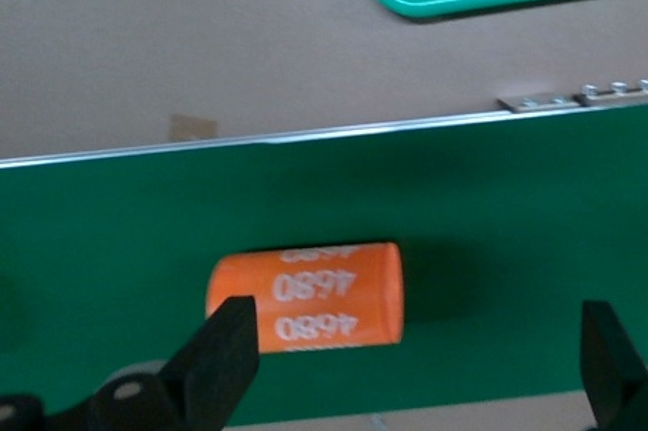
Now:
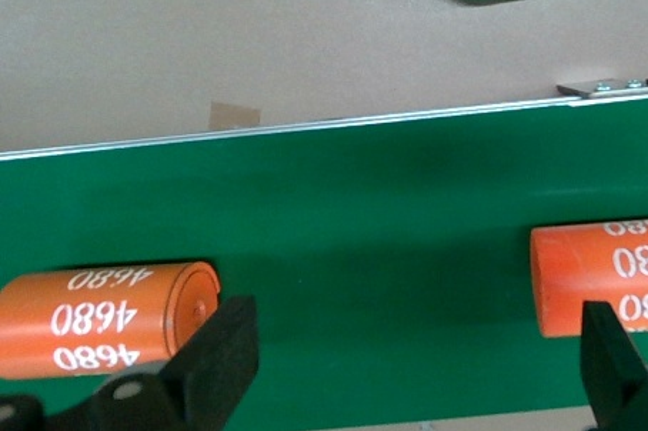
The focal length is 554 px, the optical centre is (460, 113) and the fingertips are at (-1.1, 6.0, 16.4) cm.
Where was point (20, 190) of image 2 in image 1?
out of view
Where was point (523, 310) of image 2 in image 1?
[475, 308]
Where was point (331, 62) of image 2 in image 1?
[285, 76]
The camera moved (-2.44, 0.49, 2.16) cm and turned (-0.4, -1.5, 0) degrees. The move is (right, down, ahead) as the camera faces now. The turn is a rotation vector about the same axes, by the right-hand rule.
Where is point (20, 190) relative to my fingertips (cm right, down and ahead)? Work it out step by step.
In image 1: out of view, so can't triangulate
Estimated depth ≈ 25.3 cm
Right of the camera ≈ -20.3 cm
Down from the camera ≈ 3.6 cm
Offset = (right, down, depth) - fingertips = (-20.3, 3.6, 25.3) - (-1.1, 6.0, 16.4) = (-19.2, -2.4, 8.9) cm
Is that point where the fingertips would close? no
